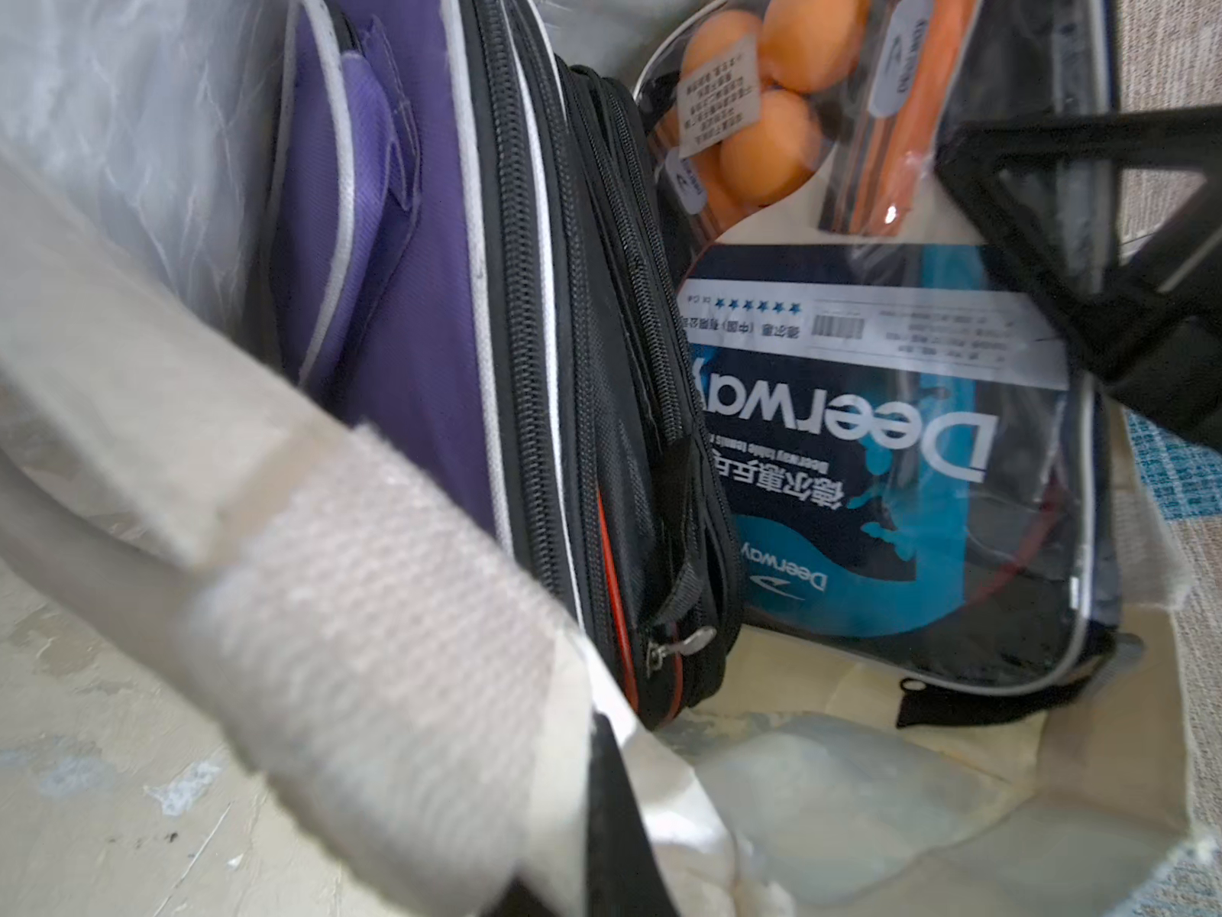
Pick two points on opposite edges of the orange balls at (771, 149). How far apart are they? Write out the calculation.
True span: about 3.2 cm
Edges: (744, 127), (807, 179)
Span in pixels = sqrt((807 - 744)^2 + (179 - 127)^2) = 82 px
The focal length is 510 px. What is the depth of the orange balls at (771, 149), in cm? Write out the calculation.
Depth = focal length * true span / span in pixels = 510 * 3.2 / 82 = 19.9 cm
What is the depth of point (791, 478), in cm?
19.7
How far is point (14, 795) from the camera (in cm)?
16.7
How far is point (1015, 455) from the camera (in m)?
0.16
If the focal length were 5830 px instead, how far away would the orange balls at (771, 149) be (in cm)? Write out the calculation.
Depth = focal length * true span / span in pixels = 5830 * 3.2 / 82 = 227.5 cm
